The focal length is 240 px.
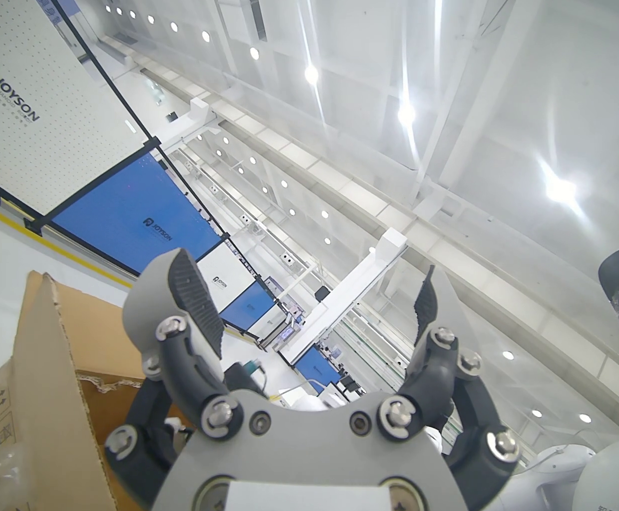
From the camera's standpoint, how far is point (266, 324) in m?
6.05

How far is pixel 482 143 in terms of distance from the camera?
6348 millimetres

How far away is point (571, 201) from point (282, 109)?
402.19 inches

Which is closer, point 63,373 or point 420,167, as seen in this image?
point 63,373

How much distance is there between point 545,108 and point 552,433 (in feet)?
36.11

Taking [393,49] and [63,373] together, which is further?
[393,49]

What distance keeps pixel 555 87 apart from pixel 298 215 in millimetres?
9292

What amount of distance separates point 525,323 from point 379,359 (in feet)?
16.94

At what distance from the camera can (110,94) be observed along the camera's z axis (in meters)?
1.75

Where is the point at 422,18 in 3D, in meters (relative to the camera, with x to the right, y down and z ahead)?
(2.801, -5.925, 5.467)

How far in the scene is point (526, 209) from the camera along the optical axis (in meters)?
6.46

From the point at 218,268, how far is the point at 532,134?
302.40 inches

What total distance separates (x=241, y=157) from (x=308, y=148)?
12.433 ft

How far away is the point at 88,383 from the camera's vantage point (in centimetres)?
30.6

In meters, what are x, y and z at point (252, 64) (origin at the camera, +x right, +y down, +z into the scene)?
(-2.417, -7.951, 9.636)

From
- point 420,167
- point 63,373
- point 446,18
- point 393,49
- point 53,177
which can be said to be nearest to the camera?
point 63,373

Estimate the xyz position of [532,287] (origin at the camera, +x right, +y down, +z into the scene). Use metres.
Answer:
(6.797, 0.991, 6.862)

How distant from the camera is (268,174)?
37.894ft

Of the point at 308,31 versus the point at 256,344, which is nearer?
the point at 256,344

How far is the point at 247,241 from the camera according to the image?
999.8 cm

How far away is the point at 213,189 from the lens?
431.80 inches

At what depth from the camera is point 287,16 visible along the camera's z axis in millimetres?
7502

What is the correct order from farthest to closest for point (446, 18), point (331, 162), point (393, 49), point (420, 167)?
point (331, 162), point (420, 167), point (393, 49), point (446, 18)
